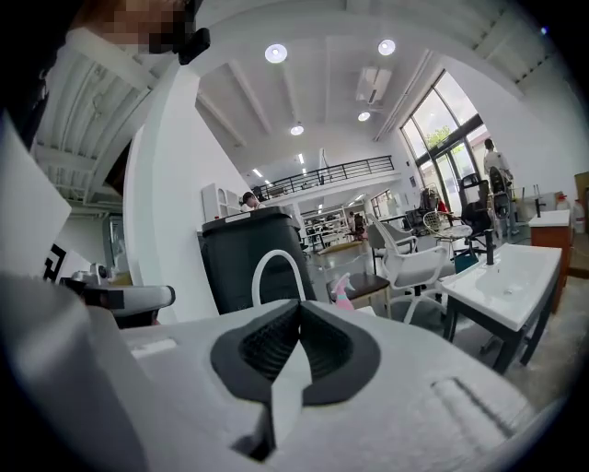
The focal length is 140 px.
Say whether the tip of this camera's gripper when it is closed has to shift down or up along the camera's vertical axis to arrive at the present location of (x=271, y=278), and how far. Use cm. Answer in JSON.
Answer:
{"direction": "down", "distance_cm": 19.5}

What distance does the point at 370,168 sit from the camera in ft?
18.310

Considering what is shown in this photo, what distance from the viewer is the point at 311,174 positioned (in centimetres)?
628.6

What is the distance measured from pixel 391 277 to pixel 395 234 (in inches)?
21.89

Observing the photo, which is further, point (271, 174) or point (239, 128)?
point (271, 174)

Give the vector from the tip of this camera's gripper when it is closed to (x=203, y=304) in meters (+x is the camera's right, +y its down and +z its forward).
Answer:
(-0.451, 0.305, 0.455)

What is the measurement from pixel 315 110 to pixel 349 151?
235.9 cm

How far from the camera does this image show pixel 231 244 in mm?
697

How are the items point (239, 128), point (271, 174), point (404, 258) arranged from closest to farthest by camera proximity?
1. point (404, 258)
2. point (239, 128)
3. point (271, 174)

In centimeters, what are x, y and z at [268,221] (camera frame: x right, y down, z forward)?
(-15.4, -5.4, 73.0)

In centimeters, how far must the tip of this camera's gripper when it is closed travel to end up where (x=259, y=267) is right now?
21.9

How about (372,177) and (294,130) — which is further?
(372,177)

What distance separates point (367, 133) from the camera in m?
5.252

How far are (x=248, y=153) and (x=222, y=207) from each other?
5141 millimetres

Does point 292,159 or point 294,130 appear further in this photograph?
point 292,159

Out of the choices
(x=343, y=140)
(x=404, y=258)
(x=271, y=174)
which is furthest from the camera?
(x=271, y=174)

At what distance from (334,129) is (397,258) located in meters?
6.546

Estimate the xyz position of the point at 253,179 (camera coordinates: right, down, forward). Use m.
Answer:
(-2.189, -2.638, 6.571)

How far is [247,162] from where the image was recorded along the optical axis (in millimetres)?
6002

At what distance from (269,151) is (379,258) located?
246.71 inches

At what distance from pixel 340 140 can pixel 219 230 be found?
6.711 meters

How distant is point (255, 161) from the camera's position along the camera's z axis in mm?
5995

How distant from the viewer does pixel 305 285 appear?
75.6cm

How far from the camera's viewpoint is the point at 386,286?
0.782 meters

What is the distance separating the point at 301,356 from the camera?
0.367m

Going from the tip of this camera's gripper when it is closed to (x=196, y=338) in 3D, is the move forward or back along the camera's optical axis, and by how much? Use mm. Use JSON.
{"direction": "back", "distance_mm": 60}

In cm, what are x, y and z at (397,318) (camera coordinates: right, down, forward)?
(79.2, 68.7, 85.4)
